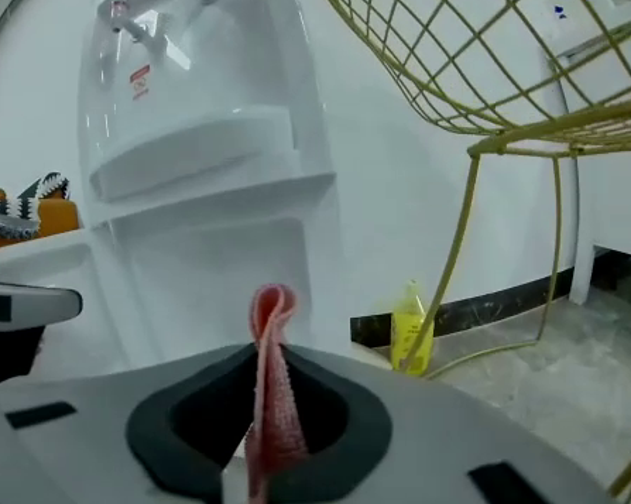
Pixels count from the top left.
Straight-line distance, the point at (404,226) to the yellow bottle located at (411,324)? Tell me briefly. About 20 cm apart.
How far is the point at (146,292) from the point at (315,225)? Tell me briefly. 25 cm
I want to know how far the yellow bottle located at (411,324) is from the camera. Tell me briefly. Depth: 40 cm.
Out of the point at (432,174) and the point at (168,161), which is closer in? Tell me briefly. The closer one is the point at (168,161).
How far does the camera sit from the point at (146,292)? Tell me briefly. Roughly 23 cm.
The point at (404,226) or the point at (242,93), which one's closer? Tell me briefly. That's the point at (242,93).
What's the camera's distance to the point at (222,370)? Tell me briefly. Estimated at 7 cm.
